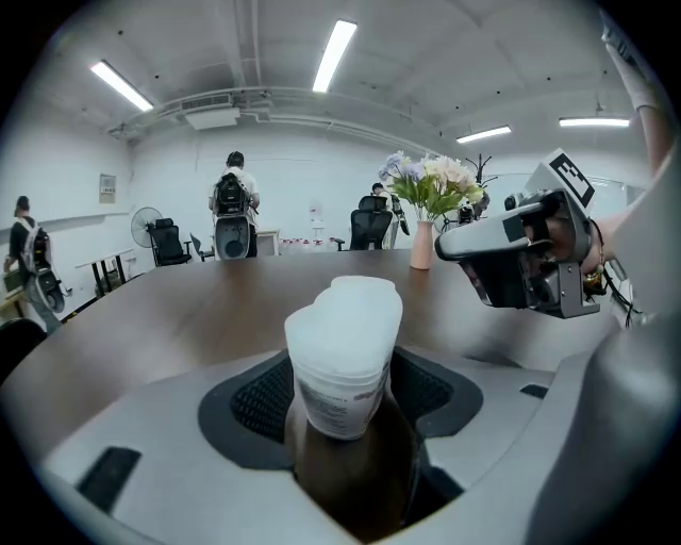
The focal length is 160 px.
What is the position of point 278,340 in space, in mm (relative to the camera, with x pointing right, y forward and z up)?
(-72, 168, -80)

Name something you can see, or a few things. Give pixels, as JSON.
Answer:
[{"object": "white plastic cotton swab container", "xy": [344, 346]}]

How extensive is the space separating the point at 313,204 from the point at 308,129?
62.66 inches

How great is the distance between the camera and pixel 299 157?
2.69 meters

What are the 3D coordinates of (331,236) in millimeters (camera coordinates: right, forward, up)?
(-216, 3294, 696)

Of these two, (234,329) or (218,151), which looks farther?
(218,151)

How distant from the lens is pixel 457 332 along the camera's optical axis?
17.3cm

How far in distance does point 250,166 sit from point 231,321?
3378 mm

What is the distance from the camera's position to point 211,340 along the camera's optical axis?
154 mm

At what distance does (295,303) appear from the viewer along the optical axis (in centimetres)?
24.7

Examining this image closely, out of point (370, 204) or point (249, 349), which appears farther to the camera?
point (370, 204)

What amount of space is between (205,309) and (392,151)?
4445 mm

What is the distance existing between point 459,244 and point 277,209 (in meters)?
3.23

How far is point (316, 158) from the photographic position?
9.187ft

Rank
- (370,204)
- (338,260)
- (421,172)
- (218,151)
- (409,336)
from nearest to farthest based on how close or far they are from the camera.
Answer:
(409,336), (421,172), (338,260), (370,204), (218,151)

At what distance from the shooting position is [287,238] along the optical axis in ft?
9.93

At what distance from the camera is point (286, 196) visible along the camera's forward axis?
2824mm

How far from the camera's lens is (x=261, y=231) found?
217.0 centimetres
